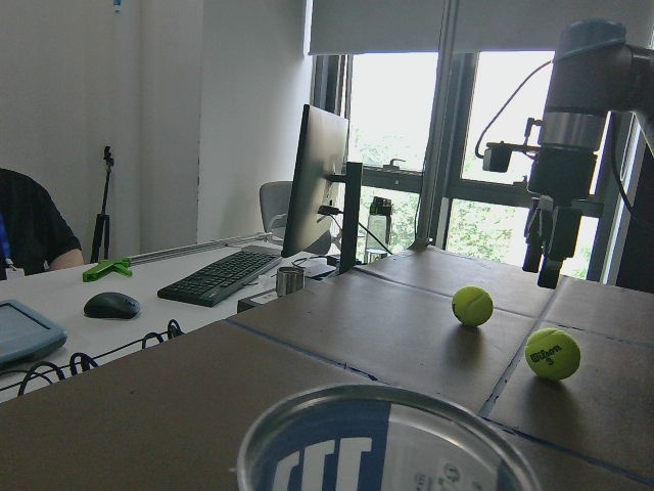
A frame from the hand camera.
farther from viewpoint the point at x=634, y=71 vs the point at x=340, y=216: point at x=340, y=216
the point at x=366, y=375 depth (from camera) (meters): 0.605
depth reading for the point at x=230, y=344 (meters): 0.661
farther from viewpoint the point at x=178, y=157 vs the point at x=74, y=291: point at x=178, y=157
